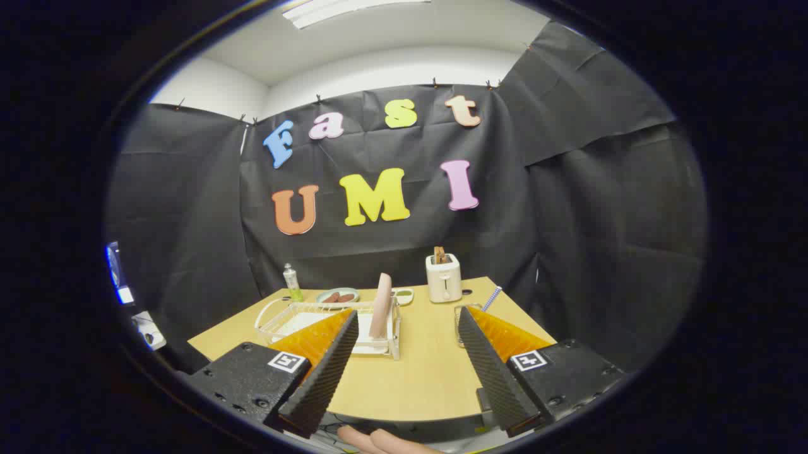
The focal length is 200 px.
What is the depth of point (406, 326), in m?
0.560
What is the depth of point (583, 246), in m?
0.645
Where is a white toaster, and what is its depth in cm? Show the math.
Position in the image: (443, 280)
Opposite edges: (427, 280), (460, 275)
Size in the image = sqrt((460 - 427)**2 + (280 - 275)**2) = 33 px
Actual size ~ 11.9 cm
Depth = focal length * actual size / size in the image = 200 * 11.9 / 33 = 72.1 cm
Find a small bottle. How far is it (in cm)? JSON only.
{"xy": [291, 282], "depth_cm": 76.0}
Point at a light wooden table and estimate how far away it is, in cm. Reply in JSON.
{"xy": [416, 378], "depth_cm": 31.6}
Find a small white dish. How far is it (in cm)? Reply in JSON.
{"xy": [403, 295], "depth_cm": 82.0}
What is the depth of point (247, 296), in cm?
88.5
